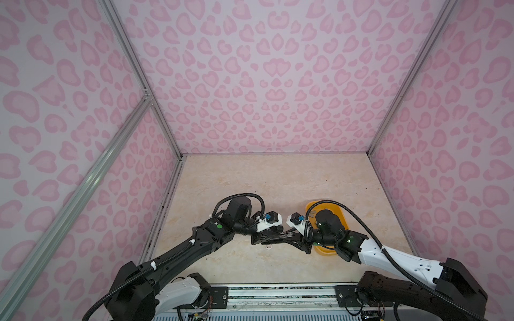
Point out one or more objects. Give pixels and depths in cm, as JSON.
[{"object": "aluminium frame bar", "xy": [101, 163], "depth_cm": 66.0}, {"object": "aluminium base rail", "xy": [257, 302], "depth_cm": 74.1}]
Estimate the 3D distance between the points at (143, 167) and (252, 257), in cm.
64.9
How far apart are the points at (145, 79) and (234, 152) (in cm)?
58.1
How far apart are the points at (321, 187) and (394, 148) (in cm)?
43.7
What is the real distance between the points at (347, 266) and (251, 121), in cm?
83.0
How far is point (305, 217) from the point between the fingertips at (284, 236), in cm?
15.4
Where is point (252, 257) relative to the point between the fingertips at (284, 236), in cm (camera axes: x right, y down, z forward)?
-12.9, 11.1, 7.5
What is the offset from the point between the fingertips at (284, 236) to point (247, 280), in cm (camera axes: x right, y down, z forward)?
-14.7, 17.9, 2.2
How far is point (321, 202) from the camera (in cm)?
65.8
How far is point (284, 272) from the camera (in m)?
0.812
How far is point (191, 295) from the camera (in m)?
0.608
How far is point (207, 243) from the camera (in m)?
0.530
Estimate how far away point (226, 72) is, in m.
0.905
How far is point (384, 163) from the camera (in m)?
1.152
